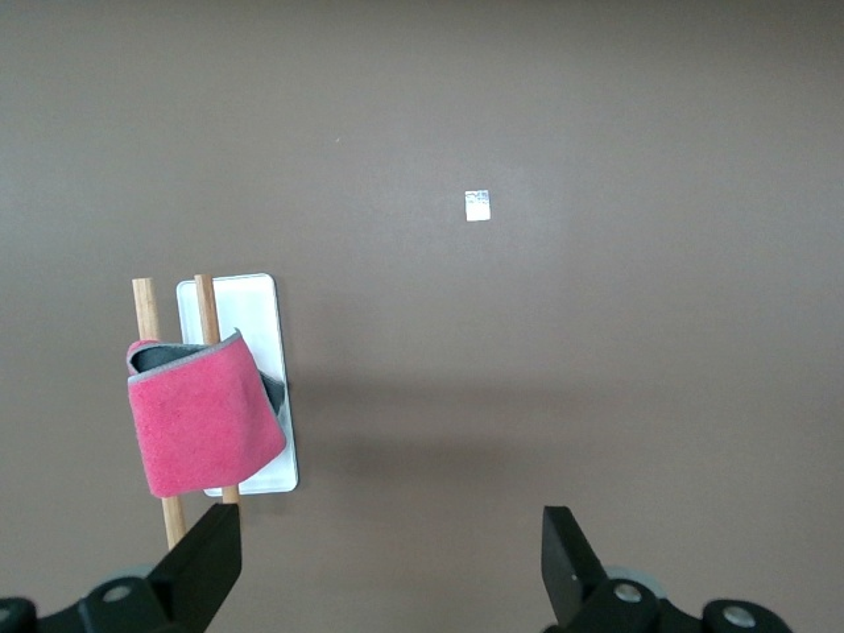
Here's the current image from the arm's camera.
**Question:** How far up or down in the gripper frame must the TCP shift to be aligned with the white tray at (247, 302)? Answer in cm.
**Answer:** up 5.0 cm

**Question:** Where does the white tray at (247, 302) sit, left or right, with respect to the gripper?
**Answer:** left

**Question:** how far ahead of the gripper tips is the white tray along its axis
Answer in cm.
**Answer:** 38.4 cm

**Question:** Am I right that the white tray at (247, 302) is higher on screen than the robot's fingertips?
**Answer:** yes

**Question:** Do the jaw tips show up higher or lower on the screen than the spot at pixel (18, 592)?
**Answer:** higher

